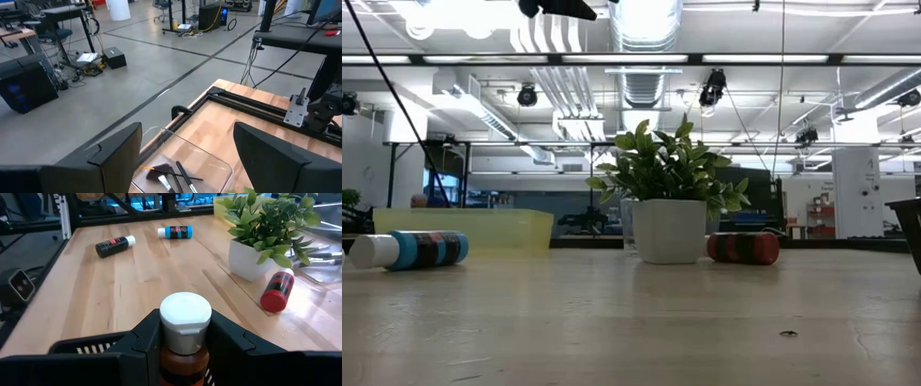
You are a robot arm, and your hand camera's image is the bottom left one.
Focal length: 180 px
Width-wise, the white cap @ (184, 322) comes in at 2.3 cm.
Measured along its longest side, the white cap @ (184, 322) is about 3.4 cm.
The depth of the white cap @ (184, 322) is 8.3 cm.
